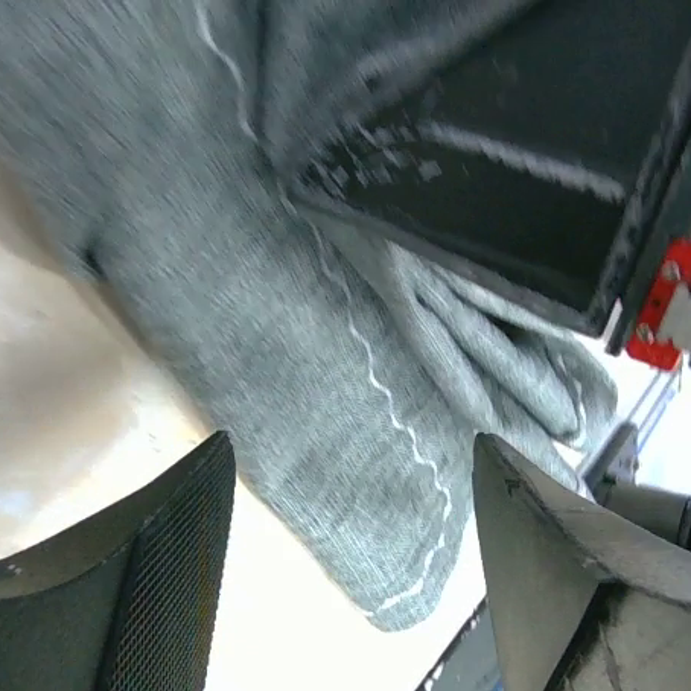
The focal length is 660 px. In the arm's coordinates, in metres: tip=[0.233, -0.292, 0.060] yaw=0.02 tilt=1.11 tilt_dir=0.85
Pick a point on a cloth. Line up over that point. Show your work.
Cloth: at (152, 105)
Going straight down, the gripper lands at: (220, 422)
Offset right in the image ≈ -0.020 m
Offset up in the image ≈ 0.076 m
Image right, in the arm's axes = (cos(yaw), sin(yaw)) = (cos(0.02), sin(0.02)) = (1.000, 0.020)
Image up, in the arm's axes = (-sin(yaw), cos(yaw)) = (-0.020, 1.000)
Move = offset right × image right + offset up × image up = -0.020 × (1.000, 0.020) + 0.076 × (-0.020, 1.000) = (-0.022, 0.076) m
Goal = tip + move = (0.233, -0.292) + (-0.022, 0.076) = (0.211, -0.216) m
Distance to move = √((-0.022)² + 0.076²) = 0.079 m
Lined up already (within 0.02 m)? 0.079 ≥ 0.02, so no
